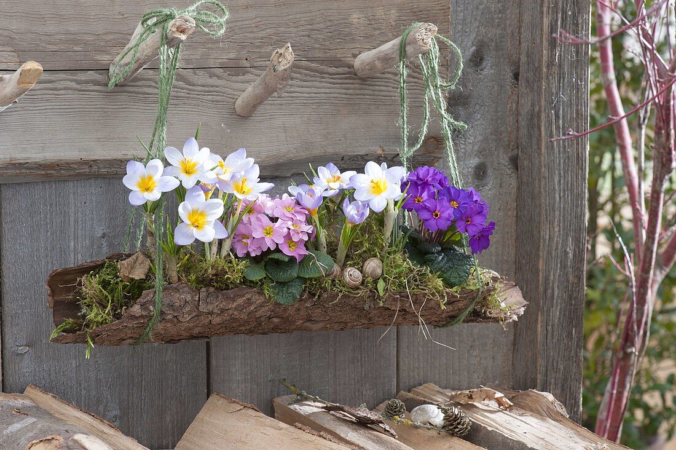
What's the grasp width for the hanging cord near x=444, y=118? Reply in plain English.
The hanging cord near x=444, y=118 is roughly 66 mm across.

width of the wooden peg on wall near x=151, y=47? Reply in plain English.
The wooden peg on wall near x=151, y=47 is approximately 35 mm in width.

Determine whether the wooden peg on wall near x=151, y=47 or the weathered wood plank near x=306, y=366 is closer to the camera. Reply in plain English.
Between the wooden peg on wall near x=151, y=47 and the weathered wood plank near x=306, y=366, the one closer to the camera is the wooden peg on wall.

Which is larger when measured along its greatest length, the hanging cord near x=444, y=118 or the bark log planter near x=259, y=311? Reply in plain English.
The larger object between the hanging cord near x=444, y=118 and the bark log planter near x=259, y=311 turns out to be the bark log planter.

